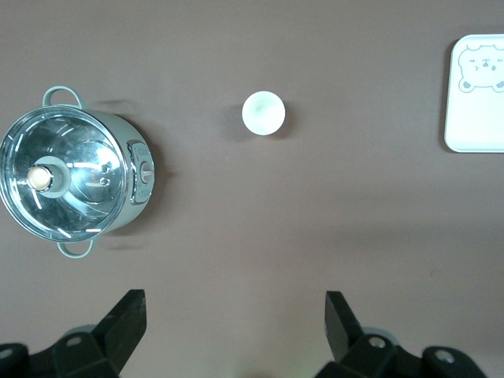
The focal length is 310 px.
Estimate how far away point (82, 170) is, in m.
0.603
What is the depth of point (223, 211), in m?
0.659
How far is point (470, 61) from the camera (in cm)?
58.7
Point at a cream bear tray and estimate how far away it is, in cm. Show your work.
Pixel: (475, 108)
Endpoints: (474, 35), (474, 151)
Size in the image = 151 − 35 = 116 px
True size ≈ 22.2 cm
Depth = focal length × true size / size in the image = 310 × 22.2 / 116 = 59.3 cm
